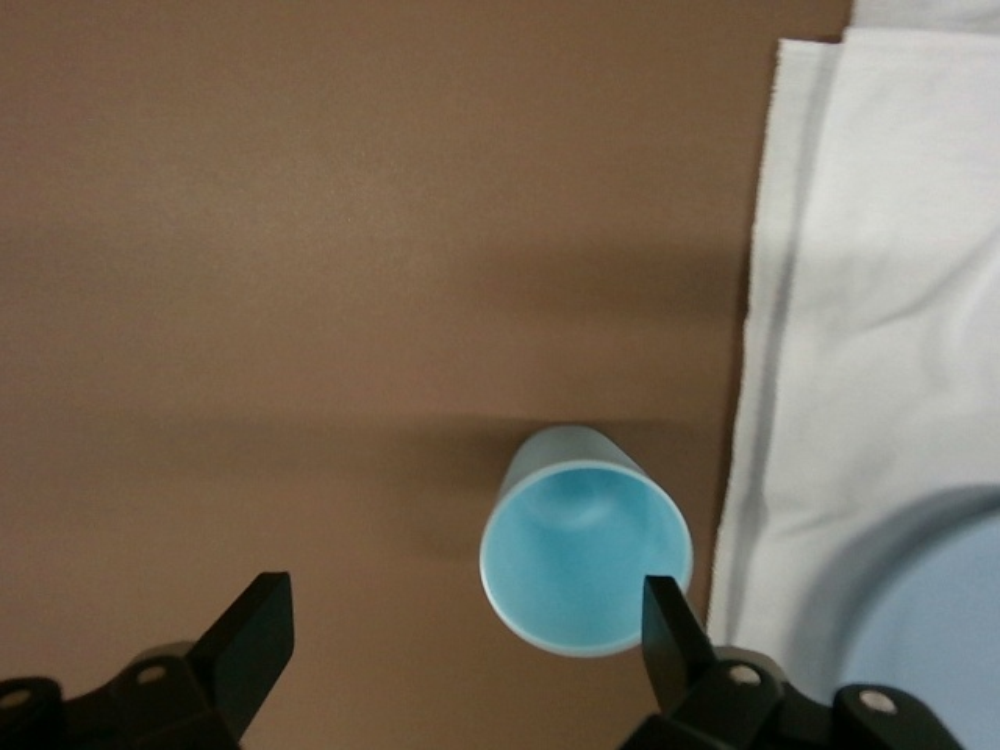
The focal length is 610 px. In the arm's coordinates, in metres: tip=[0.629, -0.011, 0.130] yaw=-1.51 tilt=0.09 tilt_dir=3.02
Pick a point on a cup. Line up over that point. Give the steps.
Cup: at (582, 524)
Where the gripper would land: (488, 460)
Error right in the image ≈ 0.045 m
Error up in the image ≈ -0.031 m
Image right, in the arm's axes = (cos(yaw), sin(yaw)) = (cos(-1.51), sin(-1.51)) = (0.061, -0.998)
Image up, in the arm's axes = (-sin(yaw), cos(yaw)) = (0.998, 0.061)
Move = error right * image right + error up * image up = 0.045 * (0.061, -0.998) + (-0.031) * (0.998, 0.061) = (-0.028, -0.047) m
New position = tip + move = (0.629, -0.011) + (-0.028, -0.047) = (0.601, -0.058) m
Distance to move = sqrt((-0.028)^2 + (-0.047)^2) = 0.055 m
Lined up before the move (within 0.02 m)? 0.055 >= 0.02, so no
